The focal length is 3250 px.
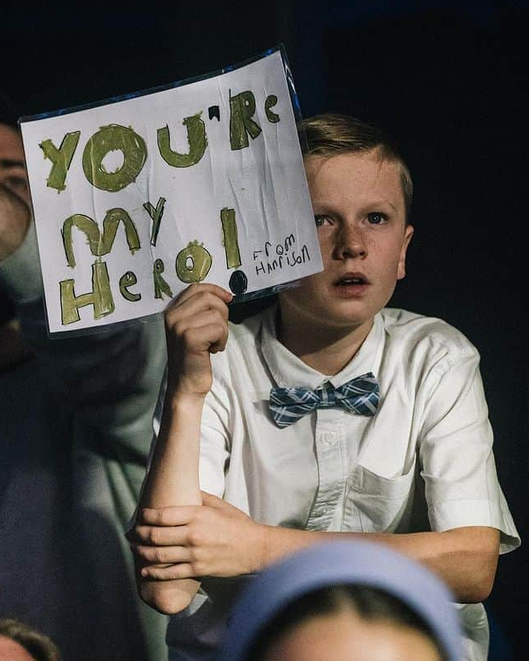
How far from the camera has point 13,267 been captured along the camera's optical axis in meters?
7.07

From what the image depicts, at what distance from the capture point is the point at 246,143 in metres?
5.58

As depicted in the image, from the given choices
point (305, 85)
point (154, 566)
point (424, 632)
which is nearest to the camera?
point (424, 632)

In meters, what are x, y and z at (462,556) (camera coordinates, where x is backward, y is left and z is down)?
(-5.44, -0.33, 0.38)

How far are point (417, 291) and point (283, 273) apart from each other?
8.66 ft

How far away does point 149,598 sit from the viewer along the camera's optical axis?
206 inches

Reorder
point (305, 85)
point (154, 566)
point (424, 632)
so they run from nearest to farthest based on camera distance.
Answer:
point (424, 632) → point (154, 566) → point (305, 85)

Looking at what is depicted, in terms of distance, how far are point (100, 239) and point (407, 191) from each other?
0.61 m

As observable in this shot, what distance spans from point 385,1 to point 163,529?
10.5ft

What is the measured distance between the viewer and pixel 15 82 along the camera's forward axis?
8.50 meters

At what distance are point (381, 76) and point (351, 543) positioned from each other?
478 centimetres

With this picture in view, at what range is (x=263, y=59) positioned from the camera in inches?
218

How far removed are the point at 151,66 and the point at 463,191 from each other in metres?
0.86

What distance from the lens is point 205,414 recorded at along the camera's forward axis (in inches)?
225

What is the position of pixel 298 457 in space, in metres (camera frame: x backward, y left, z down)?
(-5.72, -0.06, 0.22)

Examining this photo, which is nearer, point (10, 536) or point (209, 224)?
point (209, 224)

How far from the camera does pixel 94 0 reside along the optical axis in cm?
830

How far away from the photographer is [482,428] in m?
5.77

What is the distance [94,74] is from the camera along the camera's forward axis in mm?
8355

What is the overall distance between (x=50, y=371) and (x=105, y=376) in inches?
11.8

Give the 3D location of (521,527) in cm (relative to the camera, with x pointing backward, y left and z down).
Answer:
(-791, -63, 48)

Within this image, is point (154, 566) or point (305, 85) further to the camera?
point (305, 85)

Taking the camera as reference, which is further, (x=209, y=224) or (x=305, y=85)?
(x=305, y=85)
